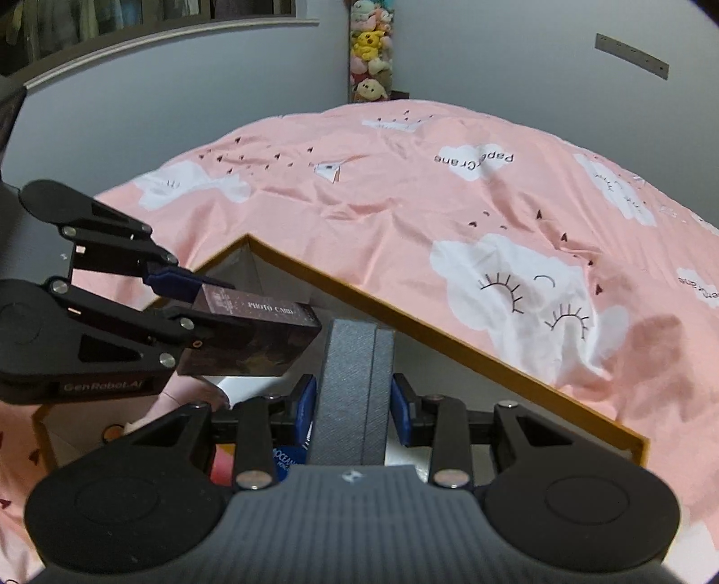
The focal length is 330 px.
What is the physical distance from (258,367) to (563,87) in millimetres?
1900

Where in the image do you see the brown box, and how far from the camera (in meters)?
(255, 337), 0.181 meters

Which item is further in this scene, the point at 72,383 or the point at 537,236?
the point at 537,236

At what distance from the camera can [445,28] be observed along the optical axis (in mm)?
1368

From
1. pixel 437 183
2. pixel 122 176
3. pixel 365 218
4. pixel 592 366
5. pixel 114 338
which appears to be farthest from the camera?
pixel 122 176

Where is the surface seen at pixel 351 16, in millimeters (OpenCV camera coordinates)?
(-15, -1701, 1478)

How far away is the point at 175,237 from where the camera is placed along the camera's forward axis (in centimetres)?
31.9

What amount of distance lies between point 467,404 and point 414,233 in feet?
0.765

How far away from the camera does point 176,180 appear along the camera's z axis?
1.628ft

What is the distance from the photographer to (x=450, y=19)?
1315 millimetres

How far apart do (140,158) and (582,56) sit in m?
2.112

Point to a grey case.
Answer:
[353,395]

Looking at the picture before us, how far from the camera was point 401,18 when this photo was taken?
4.753ft

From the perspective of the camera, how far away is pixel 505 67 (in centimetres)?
134.0

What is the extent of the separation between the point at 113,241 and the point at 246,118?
1.583m

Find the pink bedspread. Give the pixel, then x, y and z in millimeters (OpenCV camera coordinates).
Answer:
[449, 189], at (158, -184, 518)

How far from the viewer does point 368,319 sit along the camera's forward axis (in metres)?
0.199

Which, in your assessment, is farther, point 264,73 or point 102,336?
point 264,73

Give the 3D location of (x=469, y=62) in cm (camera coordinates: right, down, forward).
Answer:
(64.1, -132.2, 144.0)

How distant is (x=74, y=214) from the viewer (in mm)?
123
